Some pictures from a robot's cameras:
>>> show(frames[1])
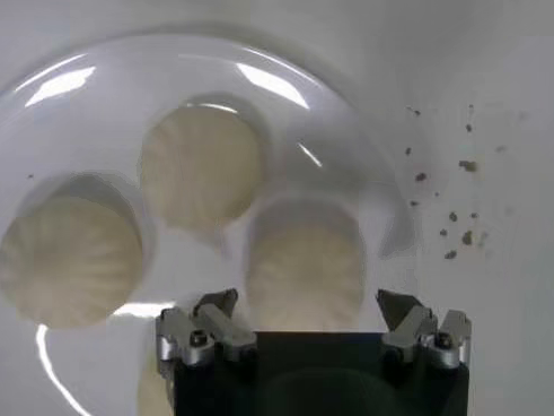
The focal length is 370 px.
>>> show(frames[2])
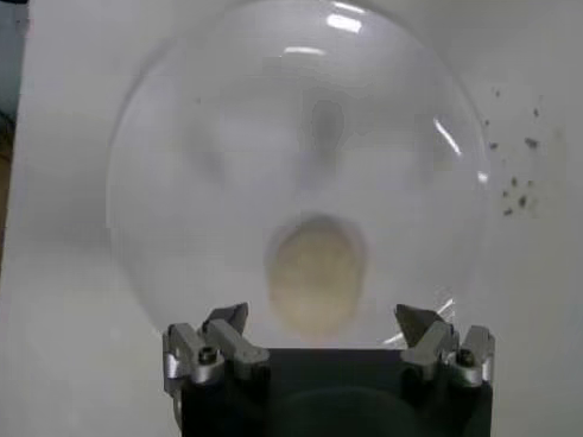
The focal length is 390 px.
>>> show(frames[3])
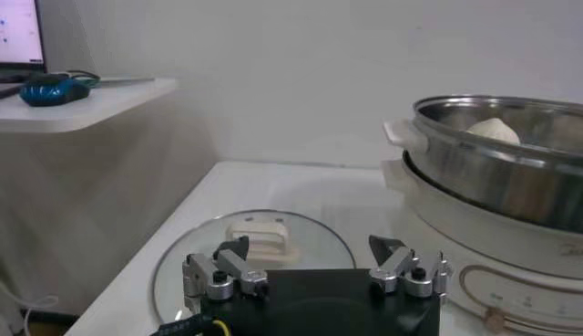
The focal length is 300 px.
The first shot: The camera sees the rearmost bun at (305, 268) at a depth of twenty-six centimetres.
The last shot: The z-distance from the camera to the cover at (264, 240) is forty-two centimetres.
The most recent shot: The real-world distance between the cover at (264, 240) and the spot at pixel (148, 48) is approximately fifty-six centimetres.
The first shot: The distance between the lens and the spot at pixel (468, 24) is twenty-eight centimetres.
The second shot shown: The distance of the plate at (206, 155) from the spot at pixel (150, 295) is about twelve centimetres.
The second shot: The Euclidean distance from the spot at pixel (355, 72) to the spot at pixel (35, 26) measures twenty-five centimetres.
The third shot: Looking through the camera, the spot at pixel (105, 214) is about ninety centimetres away.
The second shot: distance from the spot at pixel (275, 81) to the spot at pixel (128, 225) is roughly sixteen centimetres
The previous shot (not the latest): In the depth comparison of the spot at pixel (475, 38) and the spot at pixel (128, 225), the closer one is the spot at pixel (128, 225).
